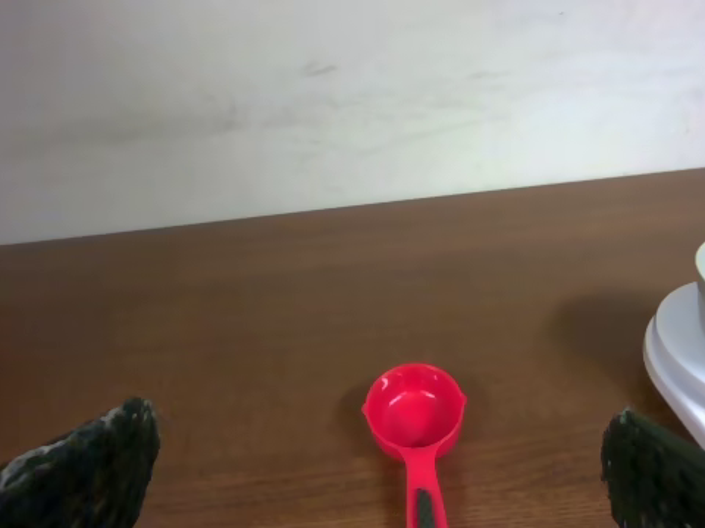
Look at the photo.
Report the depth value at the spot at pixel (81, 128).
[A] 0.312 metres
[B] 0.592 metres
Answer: B
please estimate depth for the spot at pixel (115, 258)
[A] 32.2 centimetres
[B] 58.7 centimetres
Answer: B
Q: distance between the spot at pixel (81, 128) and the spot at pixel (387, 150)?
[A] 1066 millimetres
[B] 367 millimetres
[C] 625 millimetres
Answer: B
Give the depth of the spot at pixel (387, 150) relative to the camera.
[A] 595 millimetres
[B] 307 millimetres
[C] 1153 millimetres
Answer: A
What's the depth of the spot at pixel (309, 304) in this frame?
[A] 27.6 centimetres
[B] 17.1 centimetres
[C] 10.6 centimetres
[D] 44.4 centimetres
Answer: D
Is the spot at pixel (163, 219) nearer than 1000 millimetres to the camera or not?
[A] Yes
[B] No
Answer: A
